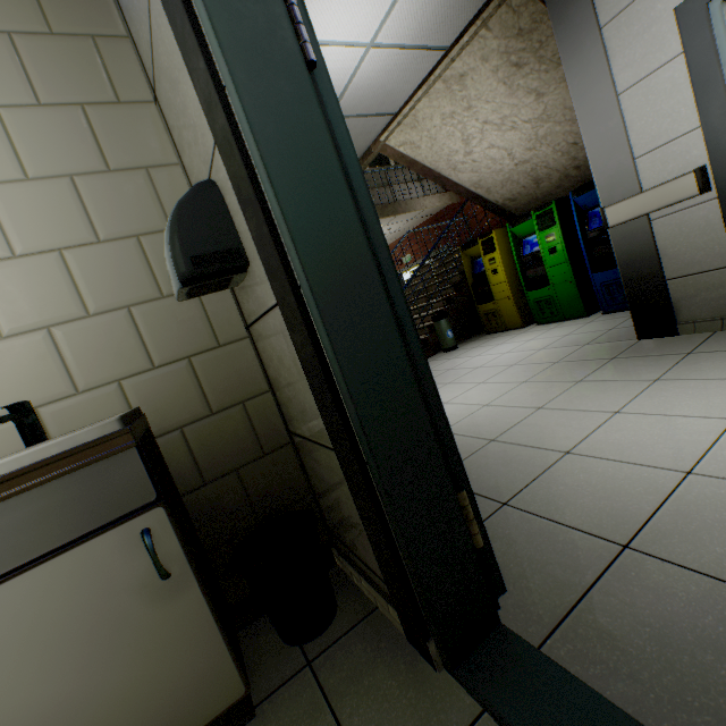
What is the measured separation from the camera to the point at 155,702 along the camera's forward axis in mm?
949

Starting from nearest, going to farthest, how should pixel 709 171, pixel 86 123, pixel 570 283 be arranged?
pixel 86 123 < pixel 709 171 < pixel 570 283

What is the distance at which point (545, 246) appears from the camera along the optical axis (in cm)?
495

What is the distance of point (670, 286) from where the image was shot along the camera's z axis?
2910 mm

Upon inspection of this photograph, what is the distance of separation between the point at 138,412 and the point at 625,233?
365cm

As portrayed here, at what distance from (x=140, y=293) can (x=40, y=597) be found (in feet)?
3.23

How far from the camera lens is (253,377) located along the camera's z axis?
1.57 m

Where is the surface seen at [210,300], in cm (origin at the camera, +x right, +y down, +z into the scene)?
(-63, -26, 151)

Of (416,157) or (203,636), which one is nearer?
(203,636)

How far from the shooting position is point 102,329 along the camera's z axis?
1330 mm

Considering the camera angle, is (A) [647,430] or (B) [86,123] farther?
(A) [647,430]

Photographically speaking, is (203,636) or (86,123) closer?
(203,636)

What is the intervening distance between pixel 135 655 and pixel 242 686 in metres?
0.32

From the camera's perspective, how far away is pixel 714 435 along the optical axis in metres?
1.60

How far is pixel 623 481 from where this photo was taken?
59.7 inches

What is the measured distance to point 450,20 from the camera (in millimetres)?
3344

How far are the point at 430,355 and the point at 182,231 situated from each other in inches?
214

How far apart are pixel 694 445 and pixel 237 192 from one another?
2048 millimetres

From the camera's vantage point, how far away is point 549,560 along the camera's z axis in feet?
4.13

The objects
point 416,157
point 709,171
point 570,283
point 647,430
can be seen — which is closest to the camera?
point 647,430

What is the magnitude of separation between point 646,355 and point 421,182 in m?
8.96

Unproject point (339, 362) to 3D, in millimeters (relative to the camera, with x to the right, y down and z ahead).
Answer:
(-57, -1, 886)

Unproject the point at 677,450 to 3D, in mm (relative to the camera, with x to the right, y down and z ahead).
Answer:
(1372, 383, 1582)
